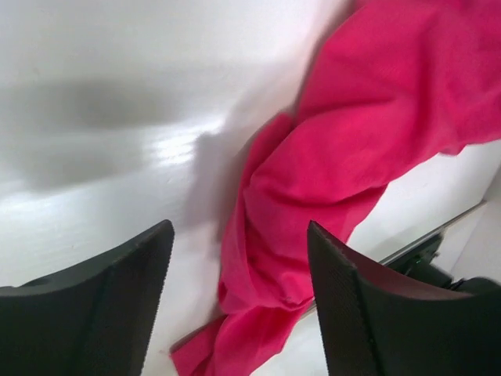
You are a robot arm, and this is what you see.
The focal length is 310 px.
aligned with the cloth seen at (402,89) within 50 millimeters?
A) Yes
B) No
B)
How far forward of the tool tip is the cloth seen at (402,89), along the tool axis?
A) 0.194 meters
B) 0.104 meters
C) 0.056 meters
B)
